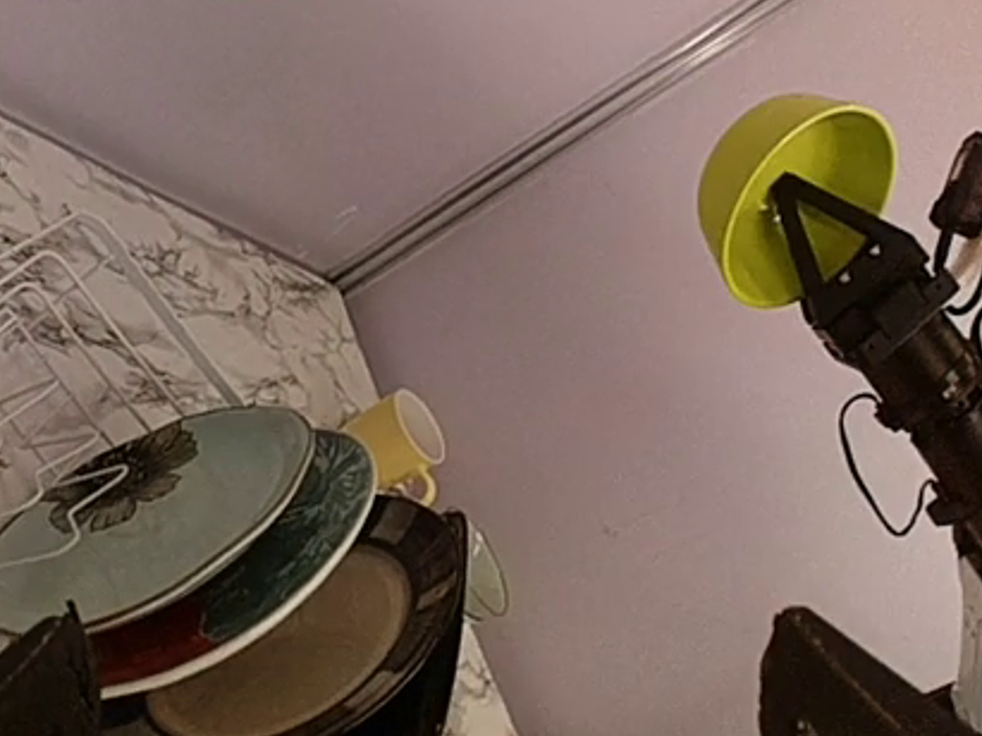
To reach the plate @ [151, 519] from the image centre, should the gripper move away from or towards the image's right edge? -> Away from
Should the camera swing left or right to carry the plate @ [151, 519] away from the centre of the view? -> Right
